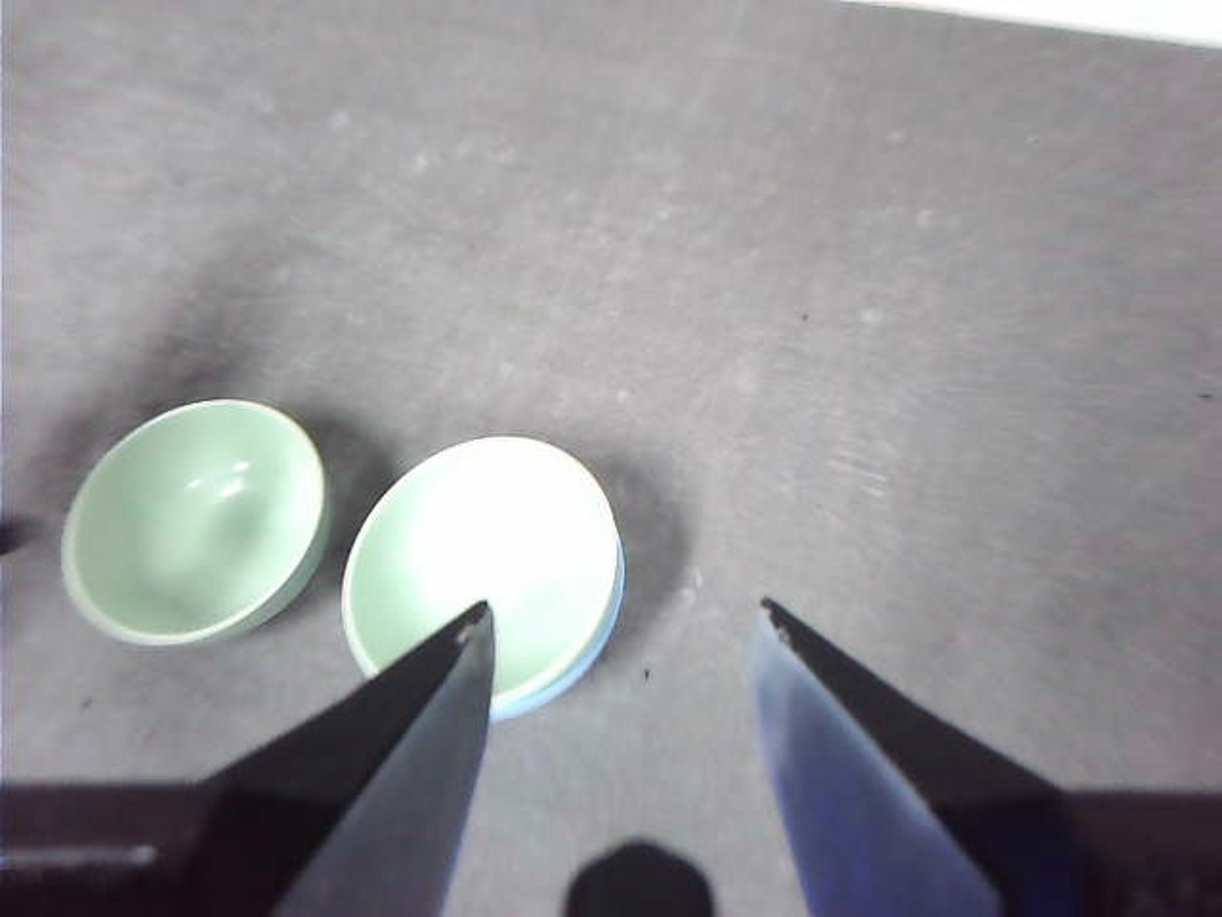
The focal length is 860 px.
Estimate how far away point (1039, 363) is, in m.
0.498
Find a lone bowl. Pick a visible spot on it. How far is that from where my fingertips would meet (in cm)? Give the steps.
Where the fingertips would meet: pixel (625, 621), depth ≈ 13.4 cm
Lone bowl: pixel (193, 518), depth ≈ 49.5 cm
Forward = object depth − fingertip depth = 49.5 − 13.4 = 36.1 cm
Right of the fingertips ≈ -24.7 cm
Down from the fingertips ≈ 1.0 cm
Distance = √(forward² + right² + down²) = √(36.1² + (-24.7)² + 1.0²) = 43.8 cm
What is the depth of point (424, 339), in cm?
54.5
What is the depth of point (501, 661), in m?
0.426
